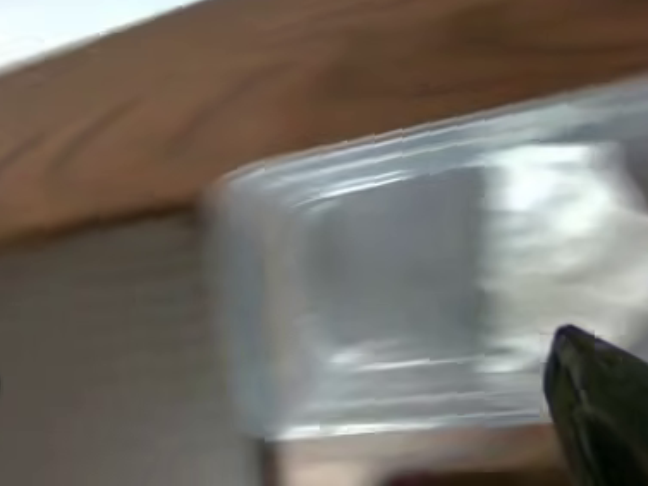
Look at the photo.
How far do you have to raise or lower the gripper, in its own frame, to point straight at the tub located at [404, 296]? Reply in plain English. The TCP, moving up or down in the tool frame to center on the tub located at [404, 296], needs to go 142 mm down.
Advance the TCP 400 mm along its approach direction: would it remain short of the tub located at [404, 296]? no
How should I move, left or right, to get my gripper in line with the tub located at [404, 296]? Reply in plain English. Aligning the TCP with the tub located at [404, 296] requires a shift to the right.
